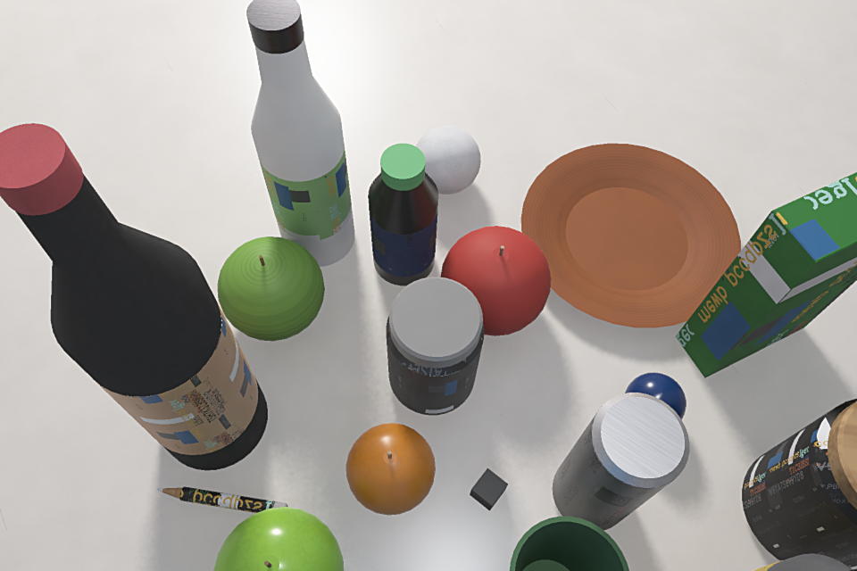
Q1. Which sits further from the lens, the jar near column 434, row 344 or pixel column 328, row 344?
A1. pixel column 328, row 344

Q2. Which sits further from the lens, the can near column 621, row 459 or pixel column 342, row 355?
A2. pixel column 342, row 355

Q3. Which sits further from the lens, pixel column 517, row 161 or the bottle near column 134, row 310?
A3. pixel column 517, row 161

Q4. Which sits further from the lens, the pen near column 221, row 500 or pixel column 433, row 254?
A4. pixel column 433, row 254

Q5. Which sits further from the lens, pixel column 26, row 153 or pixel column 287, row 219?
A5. pixel column 287, row 219

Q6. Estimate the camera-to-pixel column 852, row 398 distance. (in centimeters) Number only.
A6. 55

